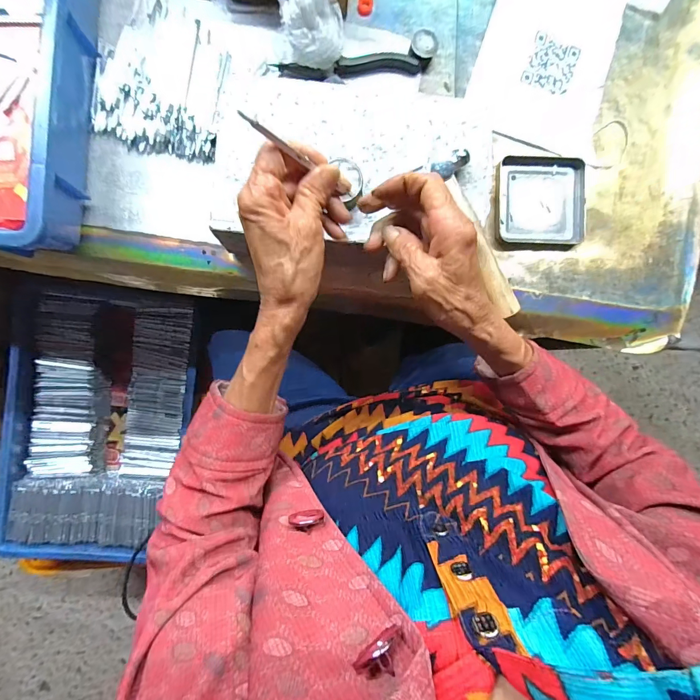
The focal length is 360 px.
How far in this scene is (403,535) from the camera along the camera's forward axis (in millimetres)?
228

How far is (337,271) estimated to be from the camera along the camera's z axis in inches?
16.82

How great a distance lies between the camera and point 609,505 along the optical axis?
26.4 centimetres

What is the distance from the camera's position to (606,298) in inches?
16.13

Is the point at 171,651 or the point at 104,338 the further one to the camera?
the point at 104,338

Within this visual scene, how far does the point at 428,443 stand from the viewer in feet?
0.97

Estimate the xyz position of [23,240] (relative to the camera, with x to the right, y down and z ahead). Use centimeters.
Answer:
(-27.5, -9.2, 30.3)

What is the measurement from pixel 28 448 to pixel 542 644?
0.75 meters

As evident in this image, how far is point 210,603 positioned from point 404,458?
0.529 feet

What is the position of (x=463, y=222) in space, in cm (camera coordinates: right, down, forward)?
(7.3, -8.3, 23.4)

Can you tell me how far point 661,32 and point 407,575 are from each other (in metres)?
0.66

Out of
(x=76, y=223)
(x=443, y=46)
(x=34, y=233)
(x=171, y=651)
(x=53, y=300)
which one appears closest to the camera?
(x=171, y=651)

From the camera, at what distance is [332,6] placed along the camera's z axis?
36.3cm

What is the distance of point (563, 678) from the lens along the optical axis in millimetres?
127

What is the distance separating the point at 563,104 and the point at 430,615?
0.52 metres

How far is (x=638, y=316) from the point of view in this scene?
0.41m

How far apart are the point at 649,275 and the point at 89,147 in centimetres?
63.5

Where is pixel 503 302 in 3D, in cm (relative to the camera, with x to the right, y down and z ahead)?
(13.3, -4.1, 31.1)

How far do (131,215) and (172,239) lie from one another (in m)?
0.05

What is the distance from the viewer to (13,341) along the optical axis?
0.56 meters

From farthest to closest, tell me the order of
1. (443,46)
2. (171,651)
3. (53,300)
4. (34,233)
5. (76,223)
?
(53,300), (443,46), (76,223), (34,233), (171,651)

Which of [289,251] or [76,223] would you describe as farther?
[76,223]

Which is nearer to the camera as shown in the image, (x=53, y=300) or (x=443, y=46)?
(x=443, y=46)
